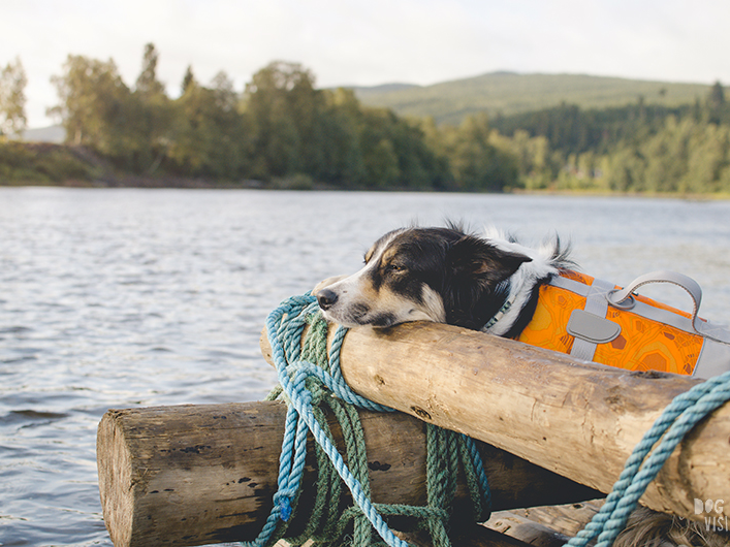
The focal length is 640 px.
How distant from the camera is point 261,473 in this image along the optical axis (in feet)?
9.30

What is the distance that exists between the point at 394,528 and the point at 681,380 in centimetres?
164

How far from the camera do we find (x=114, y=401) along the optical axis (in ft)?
21.4

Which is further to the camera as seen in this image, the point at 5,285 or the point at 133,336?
the point at 5,285

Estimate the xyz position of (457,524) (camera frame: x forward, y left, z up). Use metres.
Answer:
(3.37, -0.49, -1.32)

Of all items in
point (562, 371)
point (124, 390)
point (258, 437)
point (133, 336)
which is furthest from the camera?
point (133, 336)

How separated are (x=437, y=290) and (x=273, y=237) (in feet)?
70.9

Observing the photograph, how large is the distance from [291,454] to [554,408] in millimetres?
1209

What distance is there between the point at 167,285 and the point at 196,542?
11.7m

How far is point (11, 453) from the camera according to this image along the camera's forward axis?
5.25 m

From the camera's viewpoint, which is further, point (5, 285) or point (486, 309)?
point (5, 285)

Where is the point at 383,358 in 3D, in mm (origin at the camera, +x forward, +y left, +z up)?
(3221, -93, -429)

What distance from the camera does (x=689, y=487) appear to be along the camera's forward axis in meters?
1.99

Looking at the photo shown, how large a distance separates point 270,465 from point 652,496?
5.17ft

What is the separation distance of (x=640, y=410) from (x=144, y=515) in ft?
6.28

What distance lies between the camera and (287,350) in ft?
12.3

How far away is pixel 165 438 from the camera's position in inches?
104

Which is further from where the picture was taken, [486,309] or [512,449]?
[486,309]

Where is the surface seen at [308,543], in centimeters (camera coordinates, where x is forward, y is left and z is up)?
(346, 31, -146)

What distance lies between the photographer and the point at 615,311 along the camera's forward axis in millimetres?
3553

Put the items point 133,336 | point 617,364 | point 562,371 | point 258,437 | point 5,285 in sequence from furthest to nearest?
point 5,285
point 133,336
point 617,364
point 258,437
point 562,371

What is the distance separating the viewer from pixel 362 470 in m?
2.95

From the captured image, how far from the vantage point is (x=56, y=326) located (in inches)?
379
